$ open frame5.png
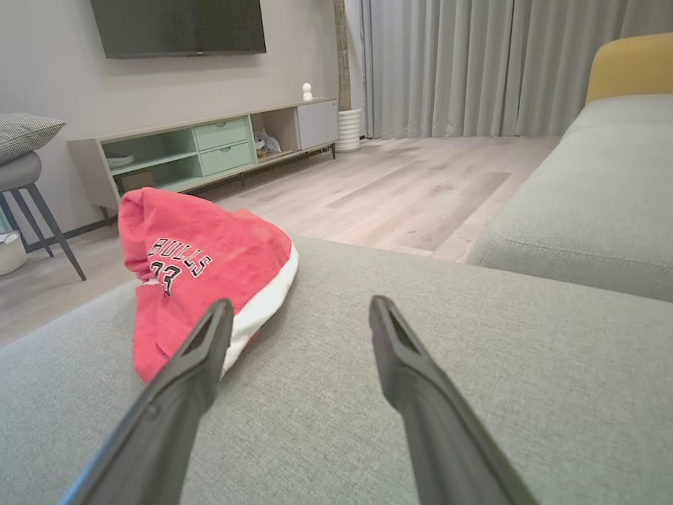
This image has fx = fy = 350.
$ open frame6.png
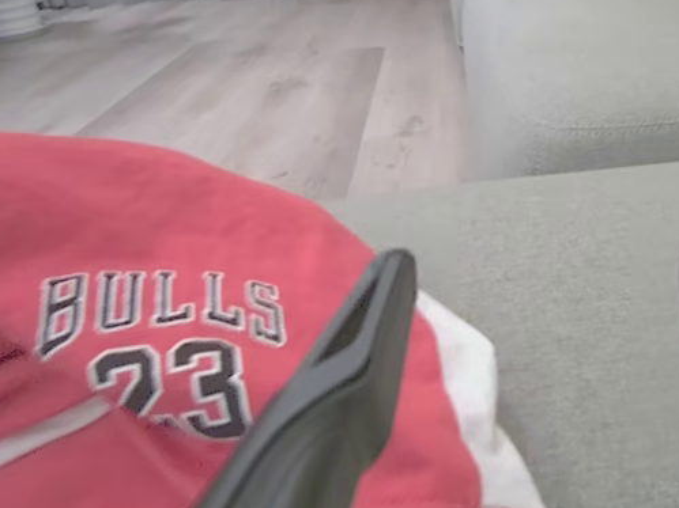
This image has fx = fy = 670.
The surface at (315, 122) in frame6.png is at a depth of 1.70m.
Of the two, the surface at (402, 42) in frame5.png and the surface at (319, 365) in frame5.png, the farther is the surface at (402, 42) in frame5.png.
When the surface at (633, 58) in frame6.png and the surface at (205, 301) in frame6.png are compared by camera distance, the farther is the surface at (633, 58) in frame6.png.
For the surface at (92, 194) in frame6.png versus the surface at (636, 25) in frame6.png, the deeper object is the surface at (636, 25) in frame6.png.
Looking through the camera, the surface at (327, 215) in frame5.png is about 1.77m away.
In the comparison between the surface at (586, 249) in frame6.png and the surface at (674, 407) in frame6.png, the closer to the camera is the surface at (674, 407) in frame6.png.
